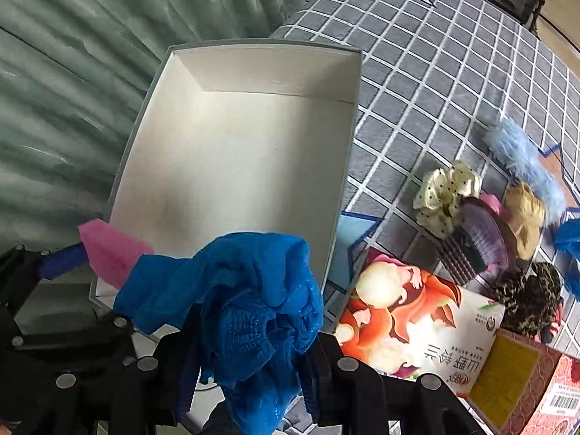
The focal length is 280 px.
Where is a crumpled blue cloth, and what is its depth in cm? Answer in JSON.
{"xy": [247, 291], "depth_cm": 8.6}
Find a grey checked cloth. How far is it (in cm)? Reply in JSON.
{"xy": [450, 66], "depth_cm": 24.0}
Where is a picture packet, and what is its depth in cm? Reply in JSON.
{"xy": [414, 323], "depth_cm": 18.3}
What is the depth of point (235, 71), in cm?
27.1
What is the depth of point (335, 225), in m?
0.185
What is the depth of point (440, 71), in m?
0.244
